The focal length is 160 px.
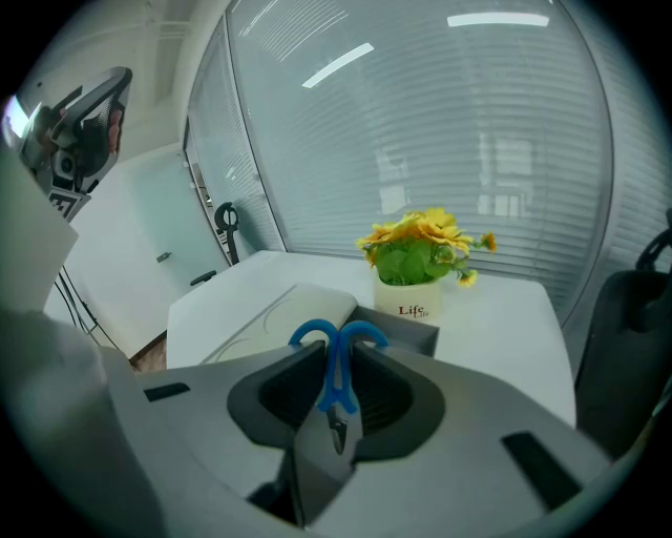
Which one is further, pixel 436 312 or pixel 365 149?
pixel 365 149

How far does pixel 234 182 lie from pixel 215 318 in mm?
756

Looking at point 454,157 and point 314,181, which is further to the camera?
point 314,181

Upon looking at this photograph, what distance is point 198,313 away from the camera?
0.431 metres

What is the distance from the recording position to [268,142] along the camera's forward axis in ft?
1.589

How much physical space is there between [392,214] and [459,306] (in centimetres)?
26.2

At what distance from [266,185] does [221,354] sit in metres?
0.664

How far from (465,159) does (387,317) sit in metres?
0.337

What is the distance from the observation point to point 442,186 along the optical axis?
0.930 ft

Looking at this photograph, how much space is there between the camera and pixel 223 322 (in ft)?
1.213

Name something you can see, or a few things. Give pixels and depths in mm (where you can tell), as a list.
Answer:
- blue-handled scissors (339, 361)
- dark grey container (404, 328): 196 mm

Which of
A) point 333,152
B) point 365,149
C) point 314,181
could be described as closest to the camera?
point 365,149

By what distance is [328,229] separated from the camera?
21.20 inches

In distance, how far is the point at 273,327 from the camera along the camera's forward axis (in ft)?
0.708

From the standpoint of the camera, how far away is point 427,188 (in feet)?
0.999

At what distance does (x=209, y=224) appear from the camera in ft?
5.778

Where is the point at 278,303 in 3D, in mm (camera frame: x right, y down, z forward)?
(-100, 62, 260)

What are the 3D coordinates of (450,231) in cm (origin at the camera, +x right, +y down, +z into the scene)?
(16.0, -4.9, 19.4)
